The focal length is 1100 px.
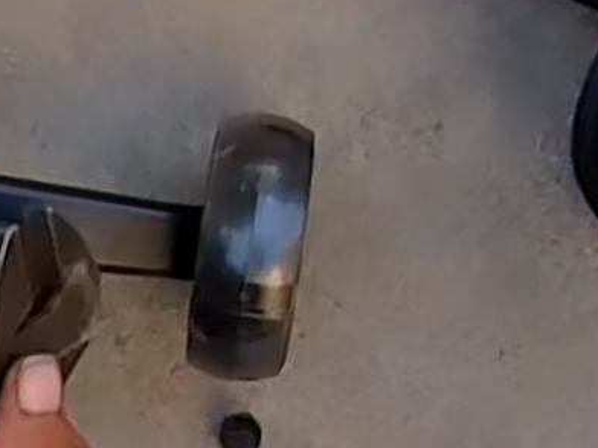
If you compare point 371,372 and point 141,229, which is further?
point 371,372

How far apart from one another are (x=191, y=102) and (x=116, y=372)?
0.403 feet

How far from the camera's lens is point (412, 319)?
485 mm

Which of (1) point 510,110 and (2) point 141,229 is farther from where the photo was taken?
(1) point 510,110

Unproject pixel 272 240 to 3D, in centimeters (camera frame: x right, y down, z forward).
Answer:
(-1.0, 0.6, 40.0)

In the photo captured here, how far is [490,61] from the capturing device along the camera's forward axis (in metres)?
0.48

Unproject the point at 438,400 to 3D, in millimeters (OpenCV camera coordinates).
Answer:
(62, 78, 486)

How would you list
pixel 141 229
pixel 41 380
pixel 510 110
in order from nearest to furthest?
pixel 41 380
pixel 141 229
pixel 510 110

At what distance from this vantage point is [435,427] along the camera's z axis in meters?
0.49

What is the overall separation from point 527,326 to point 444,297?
40 mm

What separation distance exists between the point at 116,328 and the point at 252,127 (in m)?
0.12

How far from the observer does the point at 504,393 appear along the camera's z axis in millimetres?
489

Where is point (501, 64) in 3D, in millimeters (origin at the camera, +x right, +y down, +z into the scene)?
(89, -70, 484)

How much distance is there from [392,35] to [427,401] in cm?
16.3

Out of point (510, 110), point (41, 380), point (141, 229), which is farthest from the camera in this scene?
point (510, 110)

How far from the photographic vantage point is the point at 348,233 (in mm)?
489

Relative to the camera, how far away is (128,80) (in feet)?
1.59

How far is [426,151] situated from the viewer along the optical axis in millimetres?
485

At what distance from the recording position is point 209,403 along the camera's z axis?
1.579ft

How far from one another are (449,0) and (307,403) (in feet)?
0.62

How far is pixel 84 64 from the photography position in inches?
19.15

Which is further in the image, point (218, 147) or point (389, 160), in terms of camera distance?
point (389, 160)

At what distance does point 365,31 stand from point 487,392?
0.17 metres
